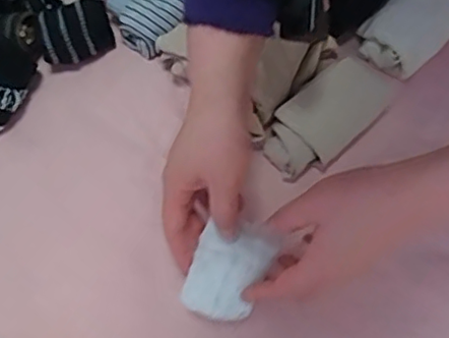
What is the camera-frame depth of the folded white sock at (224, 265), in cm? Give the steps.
Edge pixels: (252, 224), (211, 320)
Real span parallel to the image plane: about 8.1 cm
Span in pixels = sqrt((252 - 211)^2 + (320 - 224)^2) = 104 px
Focal length: about 620 px
Depth = focal length * real span / span in pixels = 620 * 8.1 / 104 = 48.3 cm
